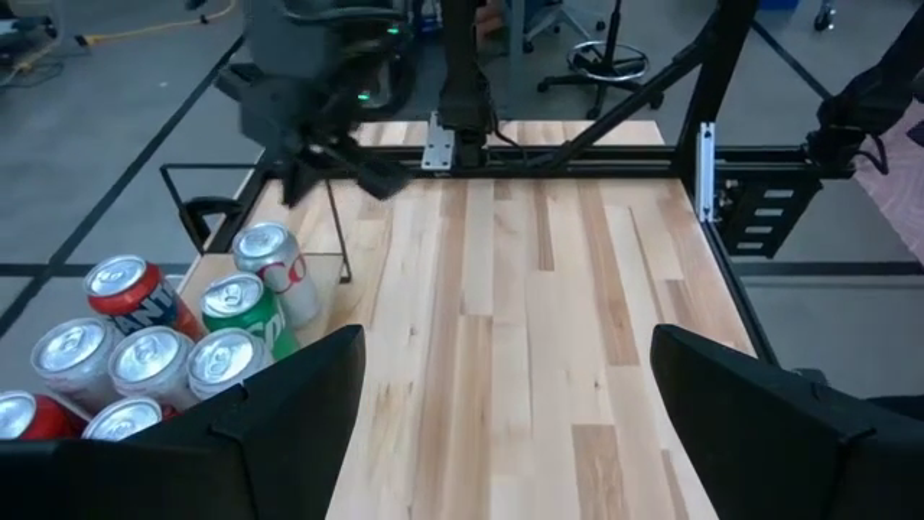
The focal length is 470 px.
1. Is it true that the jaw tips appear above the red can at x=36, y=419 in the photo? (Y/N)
Y
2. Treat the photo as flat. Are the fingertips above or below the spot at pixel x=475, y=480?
above
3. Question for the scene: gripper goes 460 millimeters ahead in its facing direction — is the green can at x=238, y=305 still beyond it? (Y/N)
N
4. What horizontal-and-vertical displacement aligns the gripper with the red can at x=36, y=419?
333 millimeters to the left; 173 millimeters down
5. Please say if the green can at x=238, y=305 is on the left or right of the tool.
left
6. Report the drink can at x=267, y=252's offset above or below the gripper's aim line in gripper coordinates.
94 millimeters down
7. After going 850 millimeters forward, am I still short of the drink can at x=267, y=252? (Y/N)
N
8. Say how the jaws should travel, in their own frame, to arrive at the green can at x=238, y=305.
215 millimeters to the left; 123 millimeters down; 283 millimeters forward
